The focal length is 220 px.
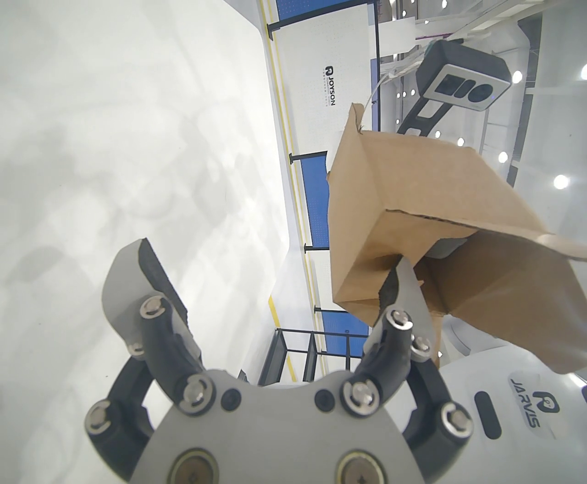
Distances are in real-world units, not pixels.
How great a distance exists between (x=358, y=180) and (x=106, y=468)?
299 mm

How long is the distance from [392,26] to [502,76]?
16.998 ft

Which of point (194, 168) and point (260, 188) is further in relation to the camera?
point (260, 188)

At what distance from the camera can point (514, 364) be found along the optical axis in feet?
1.049

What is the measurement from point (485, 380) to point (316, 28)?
314.9 centimetres

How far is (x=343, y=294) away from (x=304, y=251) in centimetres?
352.2

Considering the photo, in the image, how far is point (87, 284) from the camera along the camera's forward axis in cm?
16.3

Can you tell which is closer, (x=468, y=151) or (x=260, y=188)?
(x=468, y=151)

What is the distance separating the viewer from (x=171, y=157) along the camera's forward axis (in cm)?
24.7

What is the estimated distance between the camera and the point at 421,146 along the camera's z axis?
0.136 m

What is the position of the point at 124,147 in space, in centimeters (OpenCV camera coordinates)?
(-14.1, -8.9, 19.2)

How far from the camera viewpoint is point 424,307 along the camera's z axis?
0.090 meters

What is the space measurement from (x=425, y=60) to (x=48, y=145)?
292mm

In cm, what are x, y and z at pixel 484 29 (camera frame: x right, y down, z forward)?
(340.7, -362.2, 313.2)

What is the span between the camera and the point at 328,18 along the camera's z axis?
2.124 metres

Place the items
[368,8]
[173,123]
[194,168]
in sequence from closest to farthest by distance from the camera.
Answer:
[173,123] < [194,168] < [368,8]

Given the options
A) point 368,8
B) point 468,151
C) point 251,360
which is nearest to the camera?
point 468,151

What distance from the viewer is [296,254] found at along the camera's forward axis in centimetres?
322.3

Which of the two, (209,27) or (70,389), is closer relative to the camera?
(70,389)

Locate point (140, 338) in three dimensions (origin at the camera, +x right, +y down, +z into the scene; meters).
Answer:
(-0.048, 0.032, 0.074)

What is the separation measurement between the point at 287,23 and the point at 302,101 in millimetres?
783

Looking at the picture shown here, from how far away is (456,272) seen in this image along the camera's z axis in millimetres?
139

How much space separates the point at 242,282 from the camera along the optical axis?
1.396ft
